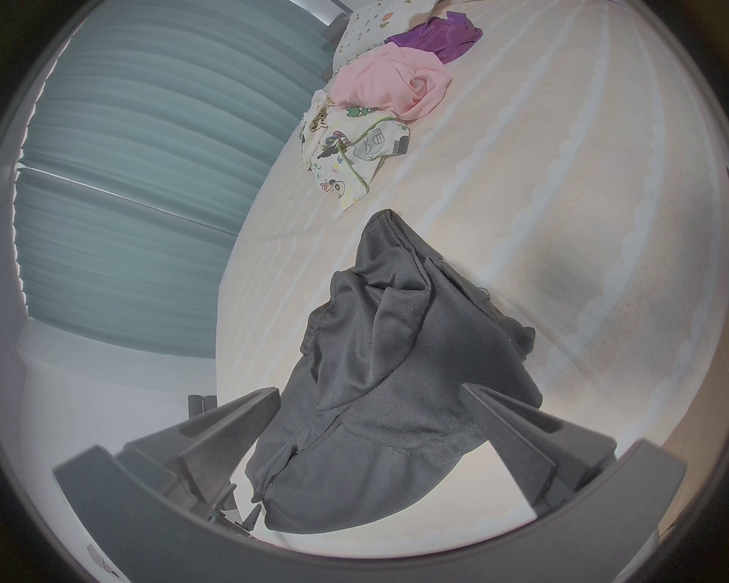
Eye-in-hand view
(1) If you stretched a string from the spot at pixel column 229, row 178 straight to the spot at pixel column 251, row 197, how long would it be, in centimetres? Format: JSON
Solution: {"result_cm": 21.6}
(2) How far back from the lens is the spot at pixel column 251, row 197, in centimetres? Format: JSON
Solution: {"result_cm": 126.3}
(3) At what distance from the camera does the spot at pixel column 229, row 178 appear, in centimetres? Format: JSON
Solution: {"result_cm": 109.7}
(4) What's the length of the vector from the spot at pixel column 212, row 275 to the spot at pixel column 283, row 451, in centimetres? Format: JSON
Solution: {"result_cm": 175.4}
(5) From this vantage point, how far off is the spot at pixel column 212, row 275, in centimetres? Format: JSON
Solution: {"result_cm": 145.2}
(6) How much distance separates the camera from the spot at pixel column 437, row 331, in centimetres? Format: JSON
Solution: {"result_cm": 13.2}
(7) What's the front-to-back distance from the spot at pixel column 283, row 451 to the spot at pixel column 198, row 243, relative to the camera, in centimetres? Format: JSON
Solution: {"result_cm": 100.7}
